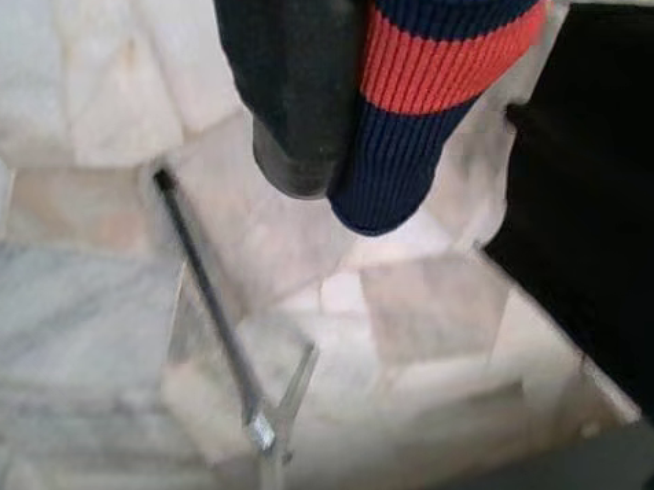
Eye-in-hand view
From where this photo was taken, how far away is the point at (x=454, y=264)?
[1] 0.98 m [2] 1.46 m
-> [1]
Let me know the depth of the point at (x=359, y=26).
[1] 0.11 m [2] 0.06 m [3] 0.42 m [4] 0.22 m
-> [2]
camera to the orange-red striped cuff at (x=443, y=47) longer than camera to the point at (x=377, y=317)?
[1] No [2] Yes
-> [1]
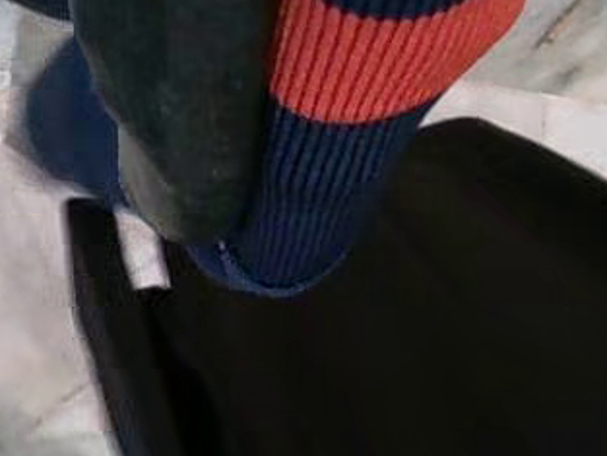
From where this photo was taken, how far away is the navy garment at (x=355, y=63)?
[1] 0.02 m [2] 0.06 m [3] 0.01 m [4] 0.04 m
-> [2]
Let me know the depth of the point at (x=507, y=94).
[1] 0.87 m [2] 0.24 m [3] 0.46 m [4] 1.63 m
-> [1]
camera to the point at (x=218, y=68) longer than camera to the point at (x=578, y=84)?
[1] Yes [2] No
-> [2]
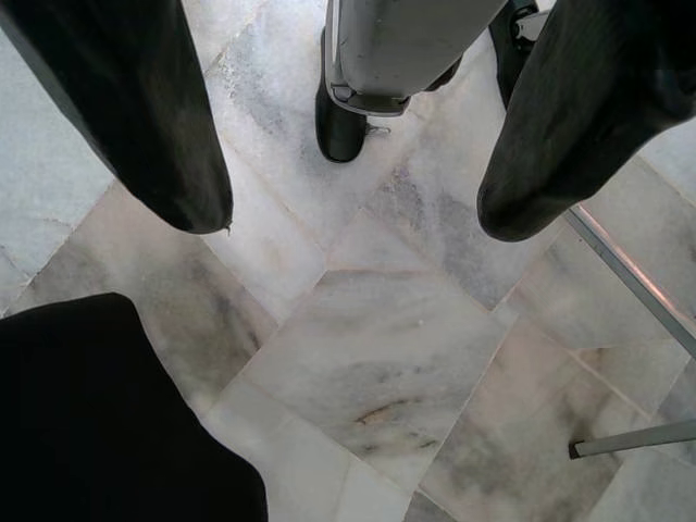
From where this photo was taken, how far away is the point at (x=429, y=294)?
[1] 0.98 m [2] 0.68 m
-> [2]
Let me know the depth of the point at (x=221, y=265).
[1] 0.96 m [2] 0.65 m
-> [2]
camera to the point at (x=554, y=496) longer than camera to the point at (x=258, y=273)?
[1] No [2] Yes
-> [2]
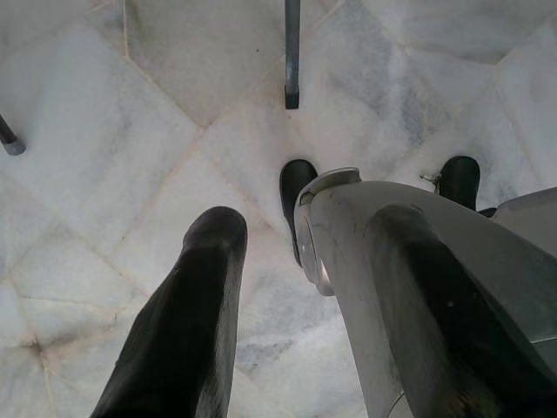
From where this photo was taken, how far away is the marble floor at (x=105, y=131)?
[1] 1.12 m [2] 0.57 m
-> [2]
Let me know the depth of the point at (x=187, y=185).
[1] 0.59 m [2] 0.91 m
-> [1]
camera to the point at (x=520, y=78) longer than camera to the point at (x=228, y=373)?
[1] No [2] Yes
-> [2]
